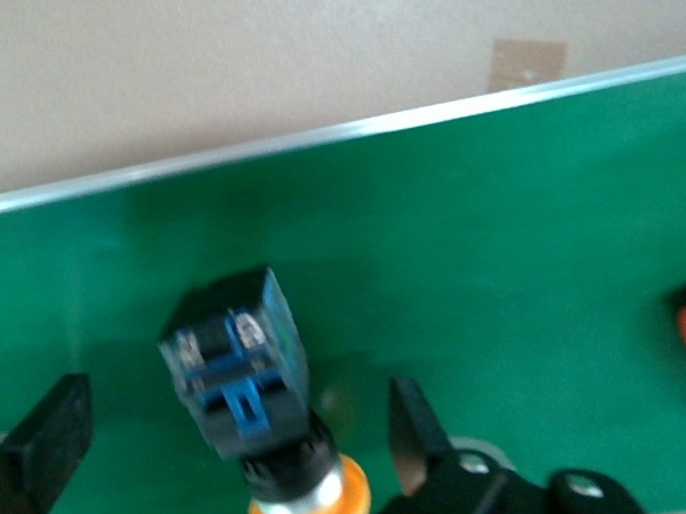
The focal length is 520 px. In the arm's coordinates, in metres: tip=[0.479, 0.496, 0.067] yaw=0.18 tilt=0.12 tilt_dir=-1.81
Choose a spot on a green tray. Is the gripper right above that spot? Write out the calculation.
Green tray: at (496, 256)
Going straight down, the gripper lands at: (245, 392)
Offset right in the image: about 0.076 m
Offset up in the image: about 0.044 m
Image right, in the arm's axes = (cos(yaw), sin(yaw)) = (cos(0.18), sin(0.18)) = (0.984, 0.179)
Image up, in the arm's axes = (-sin(yaw), cos(yaw)) = (-0.179, 0.984)
Move = offset right * image right + offset up * image up = 0.076 * (0.984, 0.179) + 0.044 * (-0.179, 0.984) = (0.067, 0.057) m
New position = tip + move = (0.479, 0.496) + (0.067, 0.057) = (0.546, 0.553) m
Distance to move = sqrt(0.067^2 + 0.057^2) = 0.088 m
Lined up (within 0.02 m)? 0.088 >= 0.02, so no
